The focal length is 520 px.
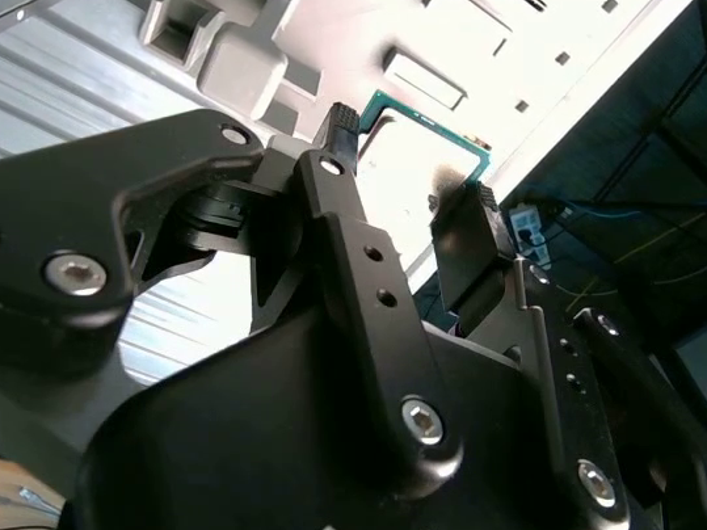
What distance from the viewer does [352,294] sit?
0.267ft

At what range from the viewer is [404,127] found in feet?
0.479

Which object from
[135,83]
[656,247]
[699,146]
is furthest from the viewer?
[656,247]

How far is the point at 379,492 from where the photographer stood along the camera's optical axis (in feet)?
0.215

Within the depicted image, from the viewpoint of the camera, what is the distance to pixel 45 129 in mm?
384

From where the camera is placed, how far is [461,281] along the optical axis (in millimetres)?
143

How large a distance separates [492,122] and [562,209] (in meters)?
1.105

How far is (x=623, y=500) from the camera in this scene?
7.4cm

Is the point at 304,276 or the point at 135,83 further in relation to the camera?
the point at 135,83

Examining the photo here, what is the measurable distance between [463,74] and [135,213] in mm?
304

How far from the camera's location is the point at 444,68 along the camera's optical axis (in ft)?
1.123

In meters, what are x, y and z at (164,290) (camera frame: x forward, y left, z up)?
(0.484, 0.173, -0.024)

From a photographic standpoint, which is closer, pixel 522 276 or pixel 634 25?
pixel 522 276

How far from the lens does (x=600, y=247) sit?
57.55 inches

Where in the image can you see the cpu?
(432,129)

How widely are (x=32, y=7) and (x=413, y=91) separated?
0.705 feet

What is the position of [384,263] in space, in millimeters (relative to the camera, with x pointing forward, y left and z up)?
(92, -6, 0)

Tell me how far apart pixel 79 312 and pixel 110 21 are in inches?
13.31
